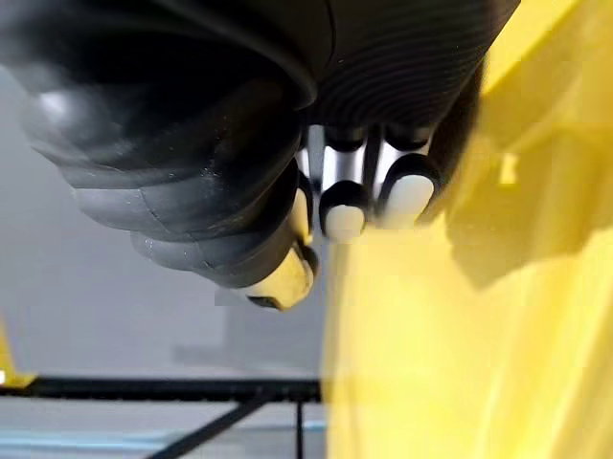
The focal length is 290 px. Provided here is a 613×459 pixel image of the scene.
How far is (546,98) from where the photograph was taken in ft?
0.36

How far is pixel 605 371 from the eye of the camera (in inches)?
4.00

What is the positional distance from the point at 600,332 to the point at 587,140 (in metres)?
0.07

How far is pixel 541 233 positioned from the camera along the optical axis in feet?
0.39

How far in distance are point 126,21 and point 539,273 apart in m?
0.15

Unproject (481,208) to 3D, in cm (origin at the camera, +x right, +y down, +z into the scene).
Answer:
(9.0, -1.6, 14.3)

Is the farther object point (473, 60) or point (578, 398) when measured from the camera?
point (578, 398)

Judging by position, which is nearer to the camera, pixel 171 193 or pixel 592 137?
pixel 171 193

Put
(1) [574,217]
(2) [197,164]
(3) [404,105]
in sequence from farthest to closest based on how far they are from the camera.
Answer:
(1) [574,217] > (3) [404,105] > (2) [197,164]

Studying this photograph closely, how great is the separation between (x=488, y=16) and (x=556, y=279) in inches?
4.15

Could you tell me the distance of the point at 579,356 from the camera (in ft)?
0.35

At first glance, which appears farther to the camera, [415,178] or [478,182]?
[478,182]

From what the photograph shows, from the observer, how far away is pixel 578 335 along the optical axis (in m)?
0.11

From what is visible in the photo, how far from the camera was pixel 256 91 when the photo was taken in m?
0.05

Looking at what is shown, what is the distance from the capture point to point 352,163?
0.10m

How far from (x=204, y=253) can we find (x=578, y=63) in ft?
0.46

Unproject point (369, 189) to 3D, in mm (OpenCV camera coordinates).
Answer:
(26, -19, 107)

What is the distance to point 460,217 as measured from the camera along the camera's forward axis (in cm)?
15.6

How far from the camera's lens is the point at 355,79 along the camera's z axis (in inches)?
2.62

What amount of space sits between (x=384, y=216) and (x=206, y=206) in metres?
0.07

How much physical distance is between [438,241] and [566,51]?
100mm

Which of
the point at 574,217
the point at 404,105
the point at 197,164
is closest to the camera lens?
the point at 197,164

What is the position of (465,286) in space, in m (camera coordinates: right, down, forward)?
(0.090, 0.024, 0.156)
